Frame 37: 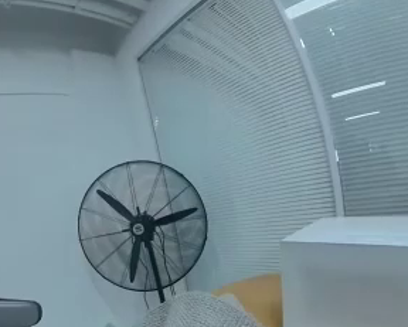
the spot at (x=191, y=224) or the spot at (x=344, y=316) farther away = the spot at (x=191, y=224)
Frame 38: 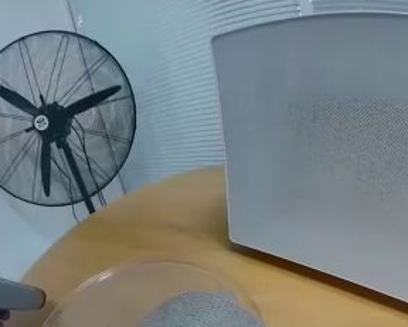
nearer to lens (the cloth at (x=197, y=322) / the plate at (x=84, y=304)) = the cloth
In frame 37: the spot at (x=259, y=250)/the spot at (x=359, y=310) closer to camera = the spot at (x=359, y=310)
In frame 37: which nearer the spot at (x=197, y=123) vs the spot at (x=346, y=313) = the spot at (x=346, y=313)
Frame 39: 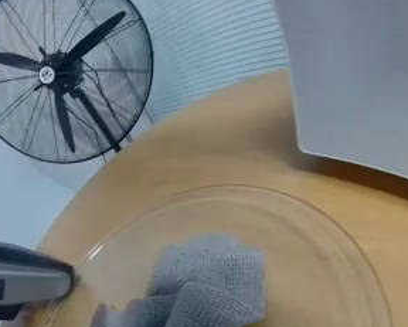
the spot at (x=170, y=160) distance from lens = 32.5 centimeters
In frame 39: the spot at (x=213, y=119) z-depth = 41.3 centimeters
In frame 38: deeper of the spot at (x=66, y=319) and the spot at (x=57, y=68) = the spot at (x=57, y=68)
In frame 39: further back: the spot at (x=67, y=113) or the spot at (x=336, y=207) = the spot at (x=67, y=113)
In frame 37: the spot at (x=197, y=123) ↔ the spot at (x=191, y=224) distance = 62.2 centimeters
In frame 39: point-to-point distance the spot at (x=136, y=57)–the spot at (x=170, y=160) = 64.5 centimeters
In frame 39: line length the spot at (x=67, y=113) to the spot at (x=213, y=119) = 68.2 centimeters
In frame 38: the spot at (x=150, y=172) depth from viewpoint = 118.2 centimeters
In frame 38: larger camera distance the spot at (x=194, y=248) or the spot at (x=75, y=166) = the spot at (x=75, y=166)
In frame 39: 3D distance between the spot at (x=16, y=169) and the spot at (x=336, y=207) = 125.0 centimeters
